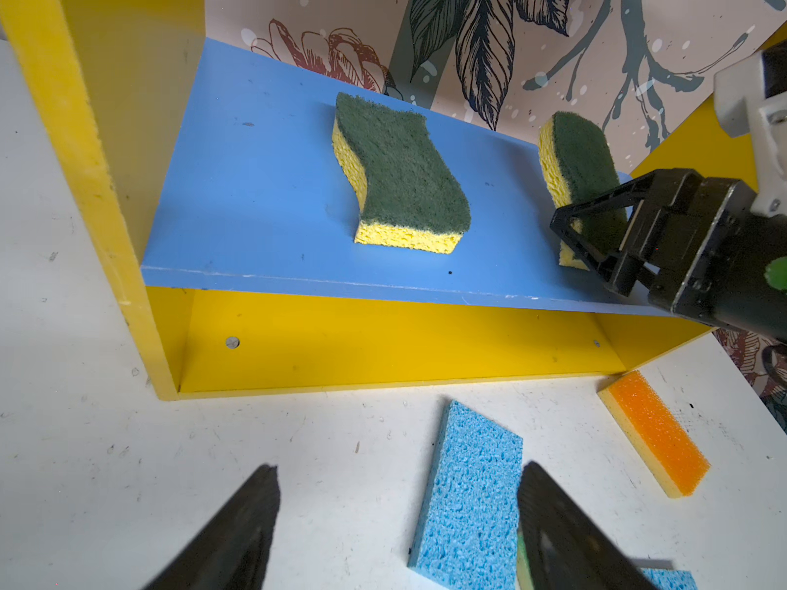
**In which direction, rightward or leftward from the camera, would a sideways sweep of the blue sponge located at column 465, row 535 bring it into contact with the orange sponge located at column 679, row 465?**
rightward

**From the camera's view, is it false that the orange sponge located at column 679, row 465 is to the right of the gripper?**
no

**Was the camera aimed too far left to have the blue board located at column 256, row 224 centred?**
no

